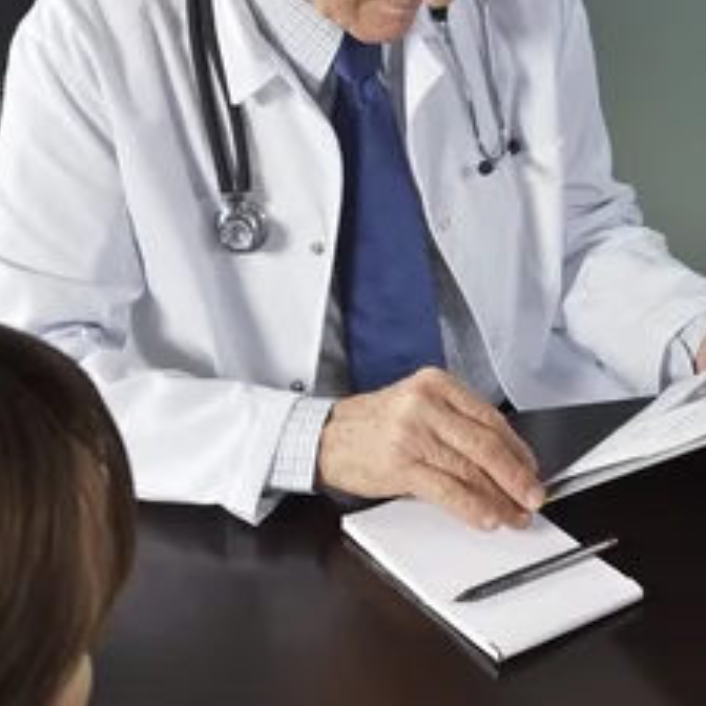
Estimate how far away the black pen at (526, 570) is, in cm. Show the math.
Edge pixels: (455, 601), (617, 539)
Real span across the line of sight ≈ 11.5 cm
Apparent span = √((617 - 455)² + (601 - 539)²) = 173 px
Focal length ≈ 1950 px
Distance from the camera = focal length × real span / apparent span = 1950 × 11.5 / 173 = 129.6 cm
